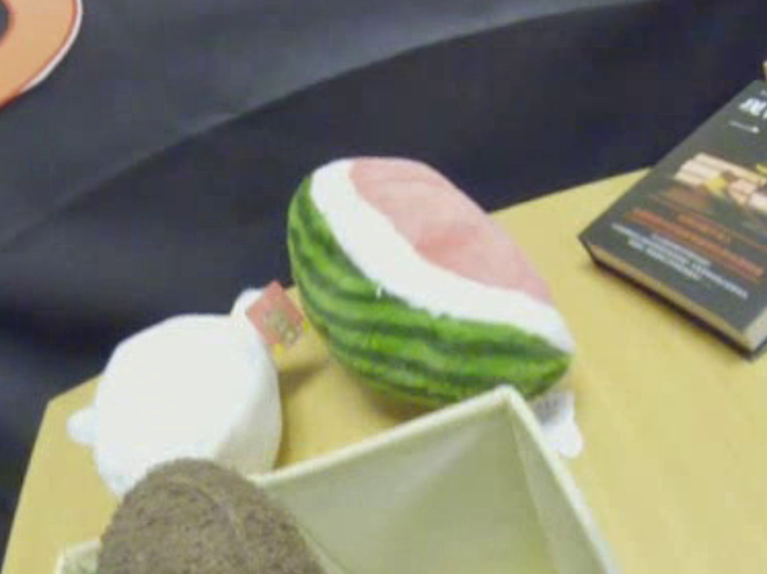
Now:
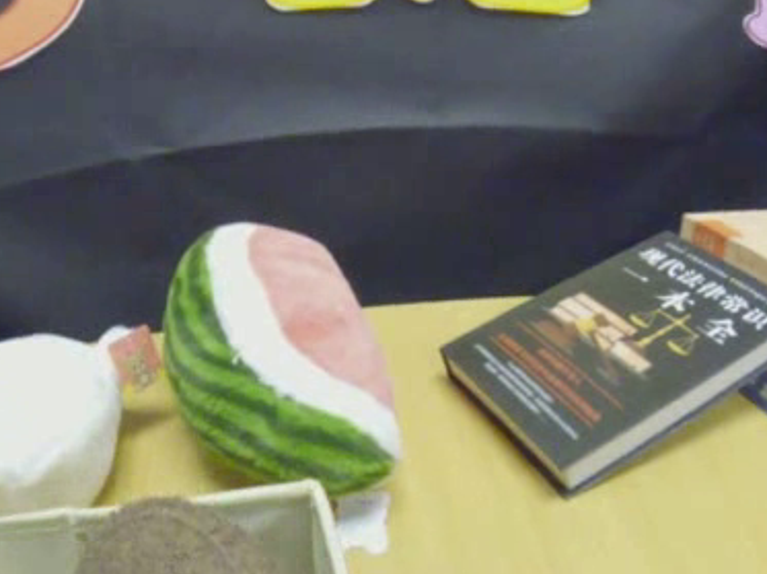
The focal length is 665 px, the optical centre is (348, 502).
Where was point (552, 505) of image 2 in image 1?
[739, 369]
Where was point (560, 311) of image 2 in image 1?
[685, 176]
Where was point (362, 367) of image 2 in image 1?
[509, 270]
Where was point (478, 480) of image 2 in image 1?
[657, 359]
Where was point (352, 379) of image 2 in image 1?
[503, 283]
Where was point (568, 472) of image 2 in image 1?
[747, 332]
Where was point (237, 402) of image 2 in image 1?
[393, 332]
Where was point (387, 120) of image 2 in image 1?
[436, 33]
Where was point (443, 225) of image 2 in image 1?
[534, 121]
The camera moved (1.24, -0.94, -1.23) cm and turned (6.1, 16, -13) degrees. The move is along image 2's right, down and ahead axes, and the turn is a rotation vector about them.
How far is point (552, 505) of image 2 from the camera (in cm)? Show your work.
Match in image 1: (739, 369)
Lens distortion: too large to triangulate
Depth by eye ≈ 44.1 cm
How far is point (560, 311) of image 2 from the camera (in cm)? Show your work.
Match in image 1: (685, 176)
Lens distortion: too large to triangulate
Depth by eye ≈ 50.6 cm
